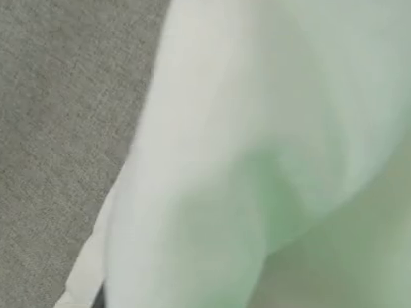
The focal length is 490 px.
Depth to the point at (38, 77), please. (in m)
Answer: 0.220 metres
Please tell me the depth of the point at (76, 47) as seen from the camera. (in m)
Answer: 0.214 metres
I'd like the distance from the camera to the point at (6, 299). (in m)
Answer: 0.198 metres
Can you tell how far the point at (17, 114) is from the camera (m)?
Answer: 0.220 metres
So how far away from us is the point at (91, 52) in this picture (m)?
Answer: 0.209 metres
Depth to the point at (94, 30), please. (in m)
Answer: 0.212 metres
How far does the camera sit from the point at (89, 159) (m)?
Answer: 0.192 metres
